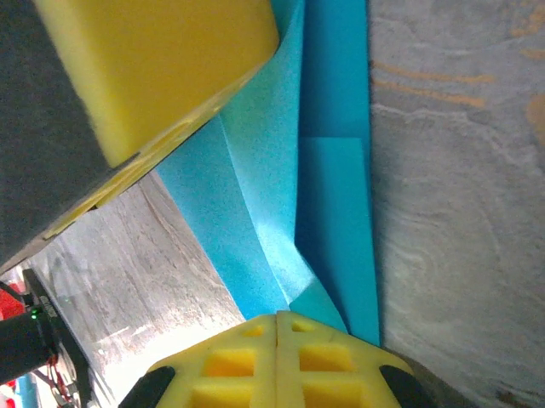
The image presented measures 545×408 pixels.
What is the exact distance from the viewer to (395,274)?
6.8 cm

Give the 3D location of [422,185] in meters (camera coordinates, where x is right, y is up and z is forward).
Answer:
(0.027, 0.003, 0.061)

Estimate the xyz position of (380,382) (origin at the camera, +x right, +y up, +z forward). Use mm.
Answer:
(19, -31, 58)

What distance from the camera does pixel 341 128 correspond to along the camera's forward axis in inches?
2.66

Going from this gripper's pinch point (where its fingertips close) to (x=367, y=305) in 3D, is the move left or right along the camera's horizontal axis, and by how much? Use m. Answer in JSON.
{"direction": "right", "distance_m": 0.019}

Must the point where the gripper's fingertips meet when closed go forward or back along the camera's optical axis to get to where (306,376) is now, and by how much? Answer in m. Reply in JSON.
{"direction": "back", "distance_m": 0.033}

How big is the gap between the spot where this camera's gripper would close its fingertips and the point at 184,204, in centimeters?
5.3

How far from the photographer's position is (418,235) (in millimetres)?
63

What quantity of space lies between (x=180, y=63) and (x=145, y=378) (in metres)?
0.056

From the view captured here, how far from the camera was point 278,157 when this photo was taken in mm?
77

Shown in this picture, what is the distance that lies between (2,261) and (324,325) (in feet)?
0.216

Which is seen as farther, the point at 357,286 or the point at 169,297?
the point at 169,297

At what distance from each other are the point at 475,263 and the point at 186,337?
0.122 meters

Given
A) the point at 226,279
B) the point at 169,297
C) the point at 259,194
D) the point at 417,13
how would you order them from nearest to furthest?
the point at 417,13, the point at 259,194, the point at 226,279, the point at 169,297

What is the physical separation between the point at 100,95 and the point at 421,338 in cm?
7.2

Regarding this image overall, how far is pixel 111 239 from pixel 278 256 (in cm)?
13.5

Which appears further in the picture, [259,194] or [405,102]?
[259,194]

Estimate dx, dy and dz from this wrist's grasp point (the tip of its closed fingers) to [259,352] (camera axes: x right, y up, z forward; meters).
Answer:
(-0.004, 0.004, -0.024)

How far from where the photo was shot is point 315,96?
6.9 centimetres

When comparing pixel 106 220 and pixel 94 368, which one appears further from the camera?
pixel 94 368

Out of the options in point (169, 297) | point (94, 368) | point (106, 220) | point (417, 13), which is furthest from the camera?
point (94, 368)

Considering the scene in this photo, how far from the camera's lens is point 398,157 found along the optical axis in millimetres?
63

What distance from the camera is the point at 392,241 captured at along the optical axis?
0.067 meters

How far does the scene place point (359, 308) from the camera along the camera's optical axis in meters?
0.073

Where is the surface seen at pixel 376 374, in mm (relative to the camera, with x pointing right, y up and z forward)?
(19, -31, 60)

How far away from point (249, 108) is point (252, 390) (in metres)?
0.059

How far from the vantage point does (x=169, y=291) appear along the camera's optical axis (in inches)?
5.75
